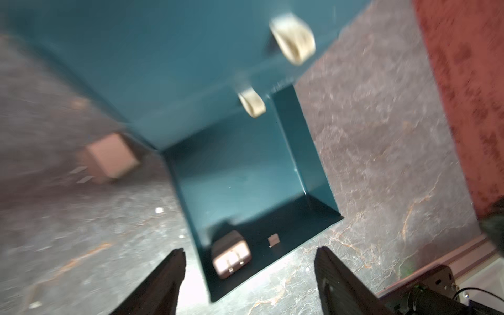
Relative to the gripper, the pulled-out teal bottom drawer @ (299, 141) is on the right.
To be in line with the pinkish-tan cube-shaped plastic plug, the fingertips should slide 20 mm to the left.
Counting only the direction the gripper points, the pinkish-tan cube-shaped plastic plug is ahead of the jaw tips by 69 mm.
